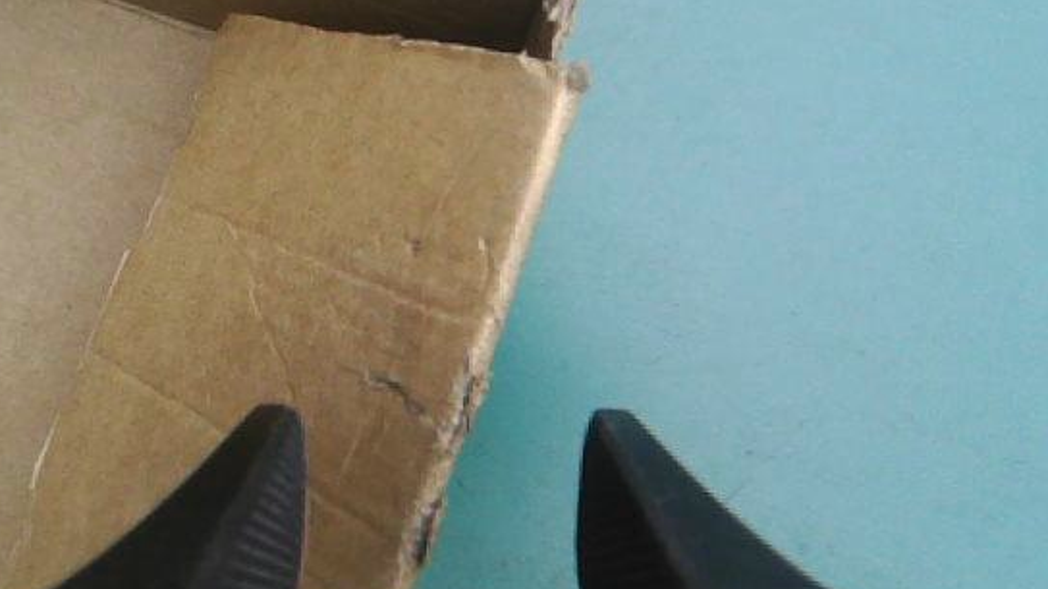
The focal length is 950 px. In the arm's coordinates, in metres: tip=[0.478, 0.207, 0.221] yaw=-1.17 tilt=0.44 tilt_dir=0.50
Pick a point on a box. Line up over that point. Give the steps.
Box: pixel (159, 159)
Where the gripper would land: (454, 385)
Error right in the picture: about -0.079 m
Error up in the picture: about 0.057 m
Picture right, in the arm's axes = (cos(yaw), sin(yaw)) = (cos(-1.17), sin(-1.17)) = (0.390, -0.921)
Picture up, in the arm's axes = (-sin(yaw), cos(yaw)) = (0.921, 0.390)
Move = error right * picture right + error up * picture up = -0.079 * (0.390, -0.921) + 0.057 * (0.921, 0.390) = (0.022, 0.095) m
Goal = tip + move = (0.478, 0.207) + (0.022, 0.095) = (0.500, 0.302) m
Length of the move = sqrt(0.022^2 + 0.095^2) = 0.098 m
Already lined up (within 0.02 m)? 0.098 >= 0.02, so no
